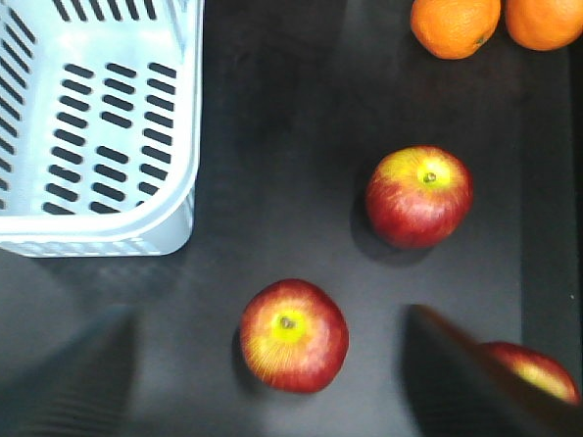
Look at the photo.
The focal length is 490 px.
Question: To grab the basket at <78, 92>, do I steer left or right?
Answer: left

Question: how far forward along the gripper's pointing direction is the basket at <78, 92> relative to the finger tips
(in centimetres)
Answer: 37.3

